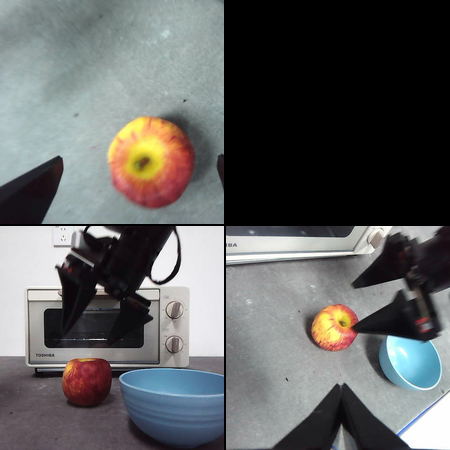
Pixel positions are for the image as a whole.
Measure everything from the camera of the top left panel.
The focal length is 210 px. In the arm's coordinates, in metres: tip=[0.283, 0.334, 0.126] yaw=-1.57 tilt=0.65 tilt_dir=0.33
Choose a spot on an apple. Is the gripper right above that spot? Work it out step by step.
Apple: pixel (150, 161)
Where the gripper would land: (151, 161)
Offset right in the picture ≈ -0.001 m
Offset up in the picture ≈ 0.000 m
Picture right, in the arm's axes = (cos(yaw), sin(yaw)) = (cos(-1.57), sin(-1.57)) = (0.001, -1.000)
Picture up, in the arm's axes = (-sin(yaw), cos(yaw)) = (1.000, 0.001)
Move = offset right × picture right + offset up × picture up = -0.001 × (0.001, -1.000) + 0.000 × (1.000, 0.001) = (0.000, 0.001) m
Goal = tip + move = (0.283, 0.334) + (0.000, 0.001) = (0.283, 0.335) m
Distance to move = √(0.000² + 0.001²) = 0.001 m
Lined up (within 0.02 m)? 0.001 < 0.02, so yes
